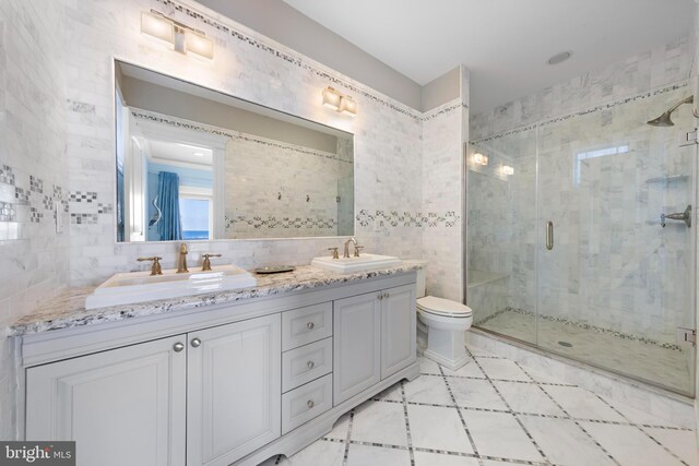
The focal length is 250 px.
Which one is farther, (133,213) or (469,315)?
(469,315)

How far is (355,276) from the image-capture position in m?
1.44

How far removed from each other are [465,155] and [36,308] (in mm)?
2950

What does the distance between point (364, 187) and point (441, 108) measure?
4.15ft

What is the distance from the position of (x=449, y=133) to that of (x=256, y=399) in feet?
8.87

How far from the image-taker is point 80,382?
2.59ft

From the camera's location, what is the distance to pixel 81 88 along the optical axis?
3.87 ft

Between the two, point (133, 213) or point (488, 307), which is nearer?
point (133, 213)

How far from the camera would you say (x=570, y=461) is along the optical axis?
47.8 inches

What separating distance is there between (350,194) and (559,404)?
6.76 ft

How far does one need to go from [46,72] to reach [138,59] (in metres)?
0.45

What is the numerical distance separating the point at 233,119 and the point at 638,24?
3138 mm

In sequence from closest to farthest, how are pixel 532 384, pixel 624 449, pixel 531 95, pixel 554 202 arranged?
pixel 624 449 → pixel 532 384 → pixel 554 202 → pixel 531 95

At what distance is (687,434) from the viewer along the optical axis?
1.37 m

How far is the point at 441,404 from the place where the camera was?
162 centimetres

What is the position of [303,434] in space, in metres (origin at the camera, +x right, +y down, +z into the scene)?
(-0.24, 1.03, 1.27)

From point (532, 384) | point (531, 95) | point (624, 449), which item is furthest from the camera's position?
point (531, 95)

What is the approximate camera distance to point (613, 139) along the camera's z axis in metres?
2.20

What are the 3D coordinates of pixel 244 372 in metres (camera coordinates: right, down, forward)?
(-0.46, 0.61, 1.09)

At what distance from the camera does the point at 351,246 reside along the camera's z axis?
2.21m

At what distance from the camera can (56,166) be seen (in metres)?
1.05

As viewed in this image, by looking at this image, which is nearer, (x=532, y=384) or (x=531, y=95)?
(x=532, y=384)

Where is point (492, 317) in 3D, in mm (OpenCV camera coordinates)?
(1503, 887, 2641)
